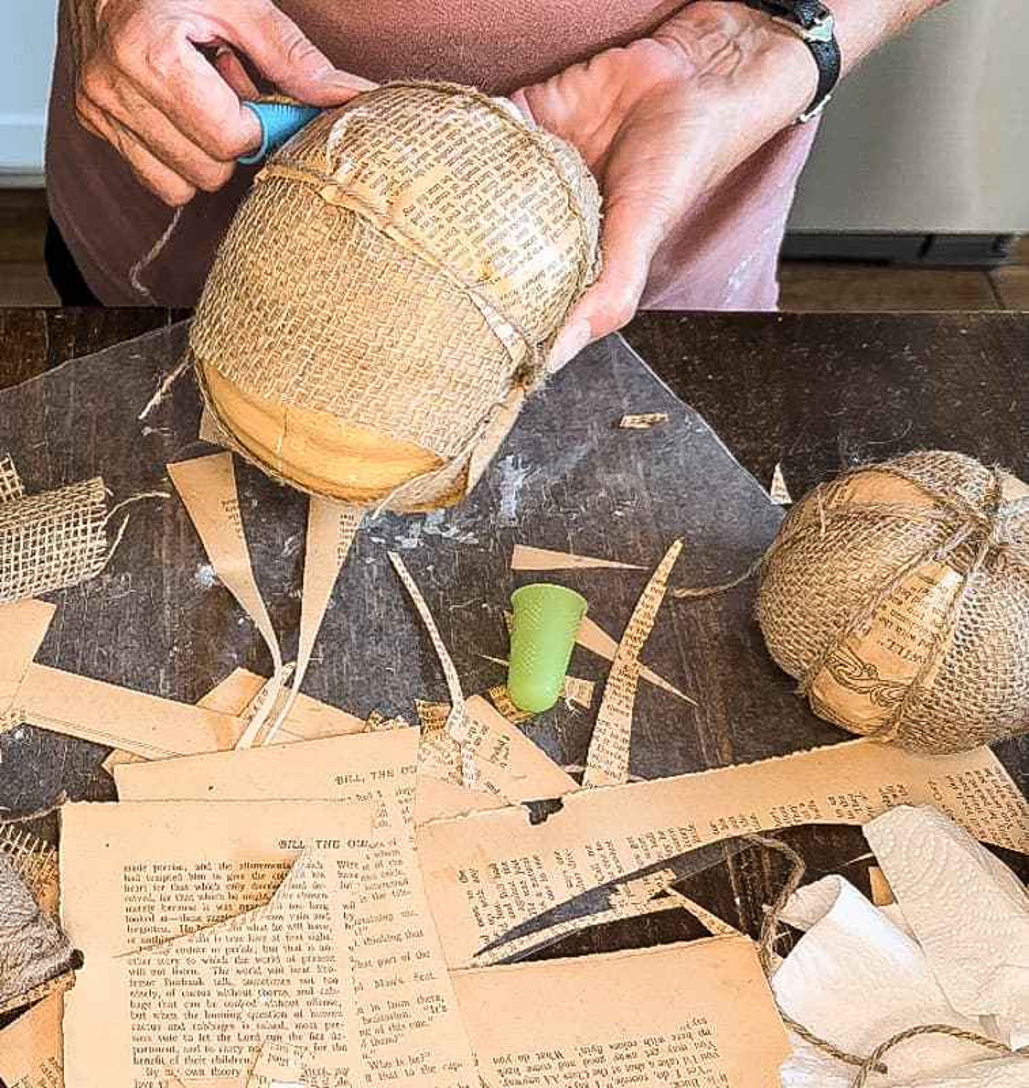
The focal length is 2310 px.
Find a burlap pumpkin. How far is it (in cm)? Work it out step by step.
Position in the image: (394, 291)
Opposite edges: (272, 471), (517, 120)
Size in the image = sqrt((517 - 272)^2 + (471 - 120)^2) = 428 px
Real size ≈ 15.0 cm
Distance = focal length * real size / size in the image = 2310 * 15.0 / 428 = 81.0 cm
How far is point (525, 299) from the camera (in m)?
0.818
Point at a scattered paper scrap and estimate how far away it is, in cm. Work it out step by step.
Position in the image: (286, 773)
Opposite edges: (117, 784), (413, 765)
Size in the image = sqrt((413 - 117)^2 + (784 - 765)^2) = 297 px
Real size ≈ 11.0 cm
Distance = focal length * real size / size in the image = 2310 * 11.0 / 297 = 85.6 cm
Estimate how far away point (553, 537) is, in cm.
93.9
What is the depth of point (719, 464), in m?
0.968
